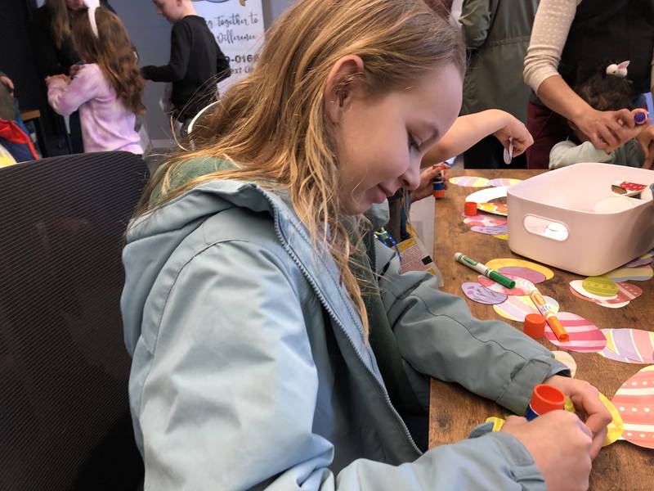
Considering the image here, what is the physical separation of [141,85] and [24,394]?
2.39 metres

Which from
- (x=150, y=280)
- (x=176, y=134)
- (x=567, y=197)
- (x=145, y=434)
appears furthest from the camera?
(x=567, y=197)

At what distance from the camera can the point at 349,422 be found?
2.04ft

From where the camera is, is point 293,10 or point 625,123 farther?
point 625,123

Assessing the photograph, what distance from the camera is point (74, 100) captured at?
8.03 ft

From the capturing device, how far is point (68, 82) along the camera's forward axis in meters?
2.54

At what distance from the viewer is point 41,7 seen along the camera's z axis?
114 inches

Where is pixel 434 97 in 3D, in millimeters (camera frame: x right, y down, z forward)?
(135, -186, 611)

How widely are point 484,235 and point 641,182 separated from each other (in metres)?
0.31

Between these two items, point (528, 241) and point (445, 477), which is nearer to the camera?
point (445, 477)

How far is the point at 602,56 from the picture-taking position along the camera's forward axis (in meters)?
1.41

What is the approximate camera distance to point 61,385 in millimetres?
565

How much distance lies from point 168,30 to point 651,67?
3.93 m

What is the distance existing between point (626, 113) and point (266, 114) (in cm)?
89

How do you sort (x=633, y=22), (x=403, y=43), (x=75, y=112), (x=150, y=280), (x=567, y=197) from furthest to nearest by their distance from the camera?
(x=75, y=112), (x=633, y=22), (x=567, y=197), (x=403, y=43), (x=150, y=280)

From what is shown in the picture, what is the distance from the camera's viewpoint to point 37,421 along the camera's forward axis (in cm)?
52

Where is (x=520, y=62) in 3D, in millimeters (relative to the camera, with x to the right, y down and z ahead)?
(929, -878, 2332)

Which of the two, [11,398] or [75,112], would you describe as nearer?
[11,398]

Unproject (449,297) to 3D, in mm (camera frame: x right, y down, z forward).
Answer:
(185, 79, 735)

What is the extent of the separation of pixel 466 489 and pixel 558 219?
1.75 feet

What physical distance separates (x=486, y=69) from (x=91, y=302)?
7.51 feet

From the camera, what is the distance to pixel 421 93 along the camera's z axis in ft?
1.97

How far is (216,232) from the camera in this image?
45cm
